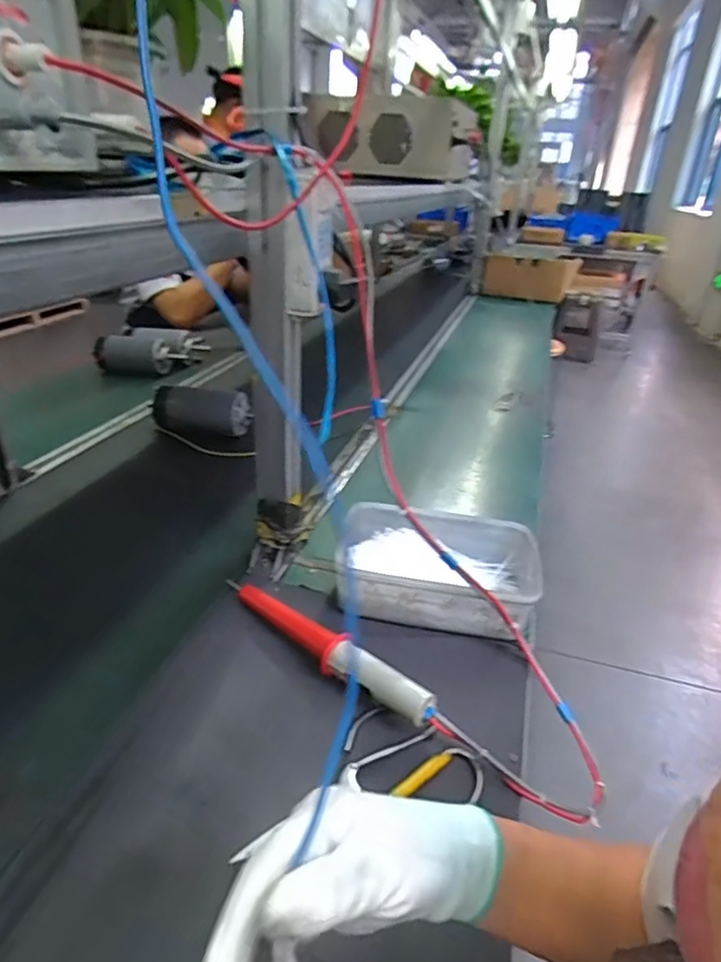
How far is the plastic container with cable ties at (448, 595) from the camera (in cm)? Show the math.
Opposite edges: (351, 557), (543, 586)
True size ≈ 22.5 cm
Apparent size = √((543 − 351)² + (586 − 557)²) = 194 px
Focal length ≈ 580 px
Depth = focal length × true size / apparent size = 580 × 22.5 / 194 = 67.3 cm
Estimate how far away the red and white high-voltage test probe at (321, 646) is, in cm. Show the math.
Opposite edges: (229, 583), (431, 717)
True size ≈ 24.1 cm
Apparent size = √((431 − 229)² + (717 − 583)²) = 242 px
Depth = focal length × true size / apparent size = 580 × 24.1 / 242 = 57.8 cm
